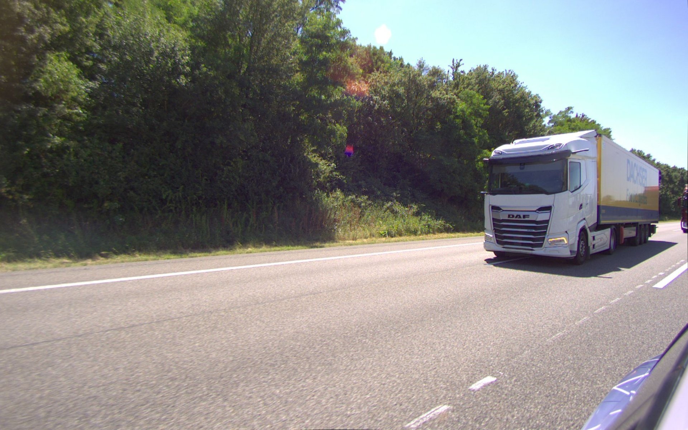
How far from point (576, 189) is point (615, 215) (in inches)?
157

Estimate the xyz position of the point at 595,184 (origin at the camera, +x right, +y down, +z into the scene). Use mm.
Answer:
(7986, -796, 11085)

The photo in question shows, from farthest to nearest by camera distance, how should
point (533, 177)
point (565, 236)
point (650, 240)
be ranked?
point (650, 240)
point (533, 177)
point (565, 236)

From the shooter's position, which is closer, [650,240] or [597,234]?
[597,234]

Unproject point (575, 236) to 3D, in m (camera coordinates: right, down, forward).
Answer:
(6.54, 0.68, 9.86)

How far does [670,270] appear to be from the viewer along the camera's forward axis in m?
9.10

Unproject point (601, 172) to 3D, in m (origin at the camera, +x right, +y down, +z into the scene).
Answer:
(8.47, -1.19, 11.51)

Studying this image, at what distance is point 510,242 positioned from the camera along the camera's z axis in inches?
426

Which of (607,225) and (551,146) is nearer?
(551,146)

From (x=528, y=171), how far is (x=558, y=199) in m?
2.71

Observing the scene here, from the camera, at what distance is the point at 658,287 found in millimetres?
6940

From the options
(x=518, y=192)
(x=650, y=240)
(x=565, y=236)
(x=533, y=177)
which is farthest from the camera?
(x=650, y=240)

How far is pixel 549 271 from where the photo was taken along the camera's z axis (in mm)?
8824

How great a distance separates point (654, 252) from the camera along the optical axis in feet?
43.7

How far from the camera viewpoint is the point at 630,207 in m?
14.3

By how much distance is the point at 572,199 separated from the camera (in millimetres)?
9795

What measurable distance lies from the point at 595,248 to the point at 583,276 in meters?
3.71

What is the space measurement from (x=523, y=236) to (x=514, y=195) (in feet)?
3.99

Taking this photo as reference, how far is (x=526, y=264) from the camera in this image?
32.4 feet

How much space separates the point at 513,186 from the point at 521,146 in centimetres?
118

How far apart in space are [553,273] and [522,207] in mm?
2469

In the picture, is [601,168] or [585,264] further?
[601,168]

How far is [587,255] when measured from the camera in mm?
10537
